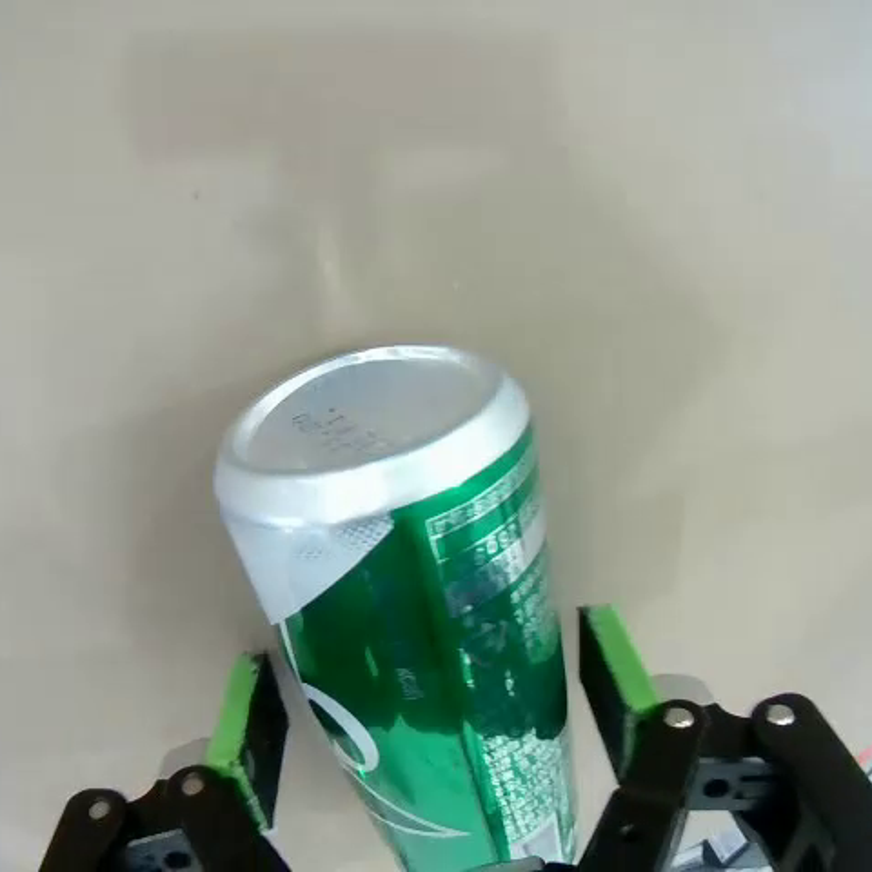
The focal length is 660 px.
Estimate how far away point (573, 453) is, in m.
0.132
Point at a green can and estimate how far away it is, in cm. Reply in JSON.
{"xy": [420, 636], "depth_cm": 10.1}
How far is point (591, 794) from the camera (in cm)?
20.1
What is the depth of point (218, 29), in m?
0.084
